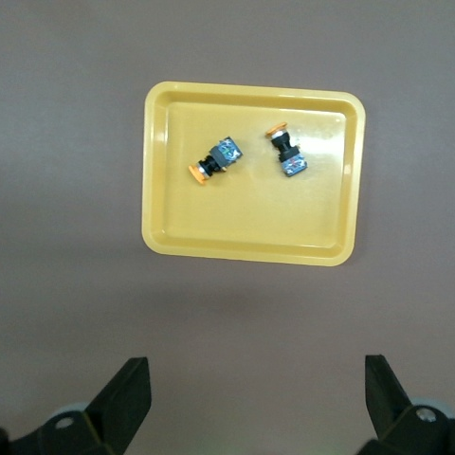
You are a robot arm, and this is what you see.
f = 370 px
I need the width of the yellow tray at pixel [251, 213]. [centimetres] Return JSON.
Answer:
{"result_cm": 32.8}
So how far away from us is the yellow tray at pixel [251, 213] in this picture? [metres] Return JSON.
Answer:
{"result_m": 0.594}
